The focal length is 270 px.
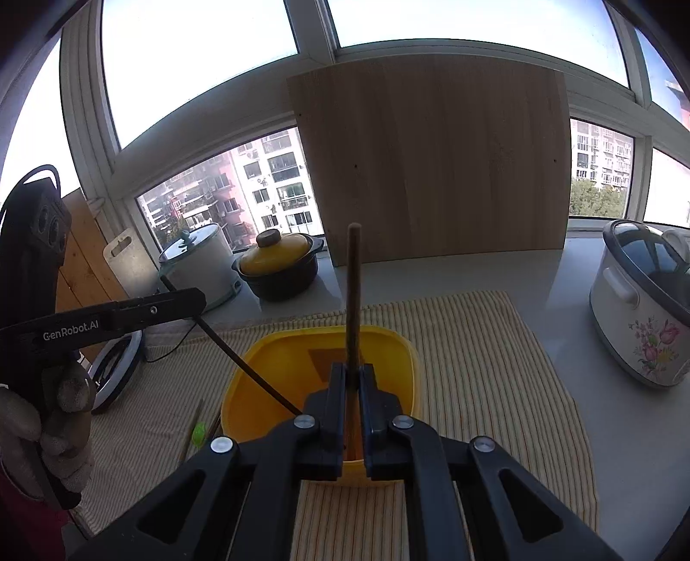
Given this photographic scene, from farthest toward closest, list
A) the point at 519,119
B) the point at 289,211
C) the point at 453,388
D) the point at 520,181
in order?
the point at 289,211 → the point at 520,181 → the point at 519,119 → the point at 453,388

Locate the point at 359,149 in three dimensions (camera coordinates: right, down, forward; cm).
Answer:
(2.3, -27.3, 43.4)

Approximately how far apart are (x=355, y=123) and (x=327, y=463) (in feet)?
1.63

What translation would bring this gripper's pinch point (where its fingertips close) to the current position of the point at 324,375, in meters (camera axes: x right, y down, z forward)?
(-0.024, 0.040, 0.128)

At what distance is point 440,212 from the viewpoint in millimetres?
483

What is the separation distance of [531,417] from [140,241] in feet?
3.35

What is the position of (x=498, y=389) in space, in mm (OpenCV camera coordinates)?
(184, 111, 273)

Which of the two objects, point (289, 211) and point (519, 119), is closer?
point (519, 119)

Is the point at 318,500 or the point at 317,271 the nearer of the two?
the point at 318,500

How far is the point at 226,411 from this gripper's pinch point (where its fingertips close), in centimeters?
11.4

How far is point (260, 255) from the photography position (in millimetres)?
488

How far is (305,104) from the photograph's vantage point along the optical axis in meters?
0.39

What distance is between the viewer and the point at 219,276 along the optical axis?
1.754 ft

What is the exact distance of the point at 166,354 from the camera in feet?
1.44

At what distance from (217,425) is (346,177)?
0.47 meters

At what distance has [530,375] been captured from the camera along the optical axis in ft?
0.90

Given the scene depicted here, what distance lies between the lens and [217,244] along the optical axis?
51.9 cm

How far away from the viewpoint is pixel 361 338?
224mm

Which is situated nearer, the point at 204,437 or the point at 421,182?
the point at 204,437

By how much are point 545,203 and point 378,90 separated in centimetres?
41.0

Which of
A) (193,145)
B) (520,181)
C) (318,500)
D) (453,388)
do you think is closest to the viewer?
(318,500)

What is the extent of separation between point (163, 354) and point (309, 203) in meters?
0.48

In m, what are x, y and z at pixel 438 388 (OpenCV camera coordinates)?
(0.111, 0.109, 0.298)

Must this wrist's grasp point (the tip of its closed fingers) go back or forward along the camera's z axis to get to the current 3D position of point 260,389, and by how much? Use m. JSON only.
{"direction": "forward", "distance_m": 0.088}

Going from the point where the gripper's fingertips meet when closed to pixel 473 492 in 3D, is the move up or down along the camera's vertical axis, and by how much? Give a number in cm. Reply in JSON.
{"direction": "down", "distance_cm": 1.7}

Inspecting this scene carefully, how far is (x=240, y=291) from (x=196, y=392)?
276 mm

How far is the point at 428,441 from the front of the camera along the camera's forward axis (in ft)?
0.22
